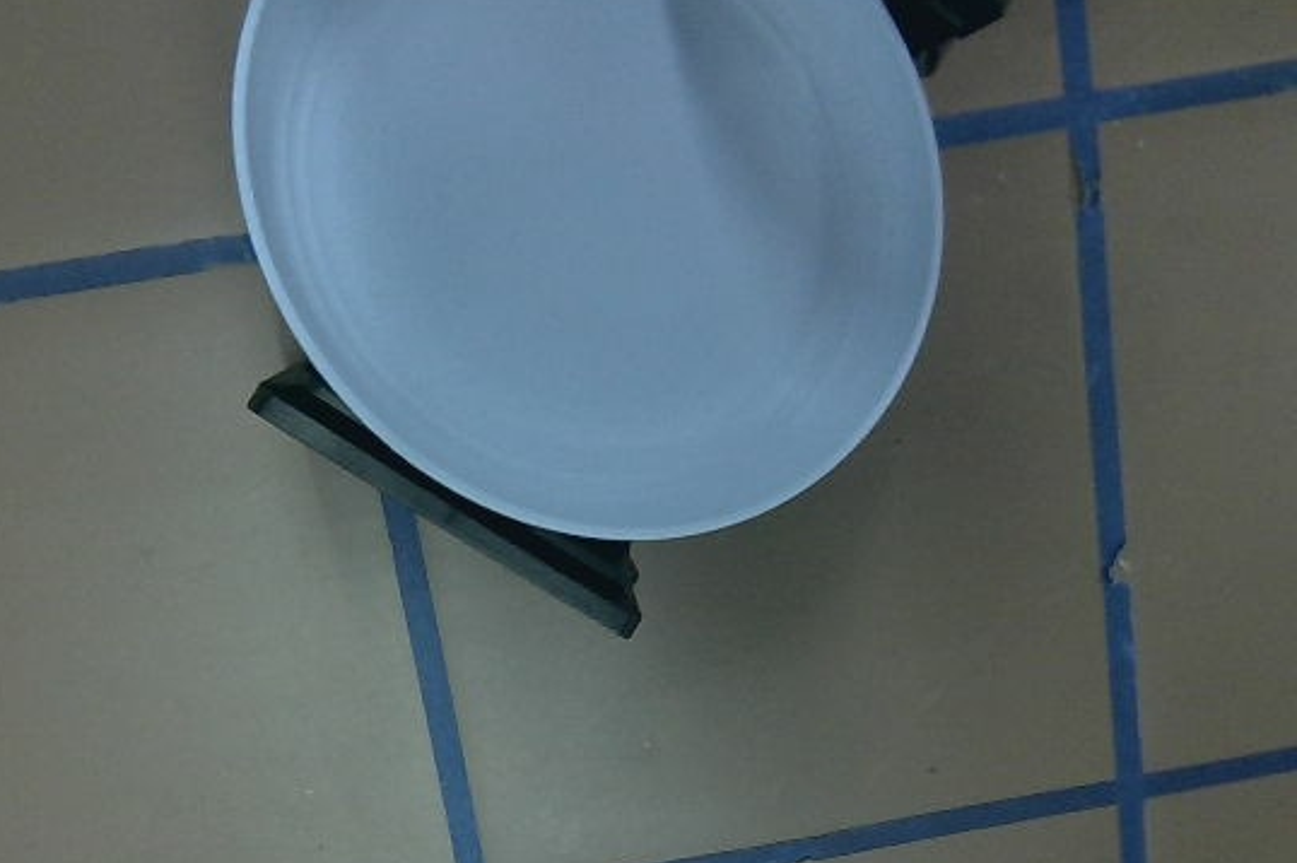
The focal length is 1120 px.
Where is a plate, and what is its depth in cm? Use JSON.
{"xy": [599, 239], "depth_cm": 33.4}
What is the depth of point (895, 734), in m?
0.40
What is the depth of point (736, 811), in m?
0.40
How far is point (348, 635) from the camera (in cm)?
37.6
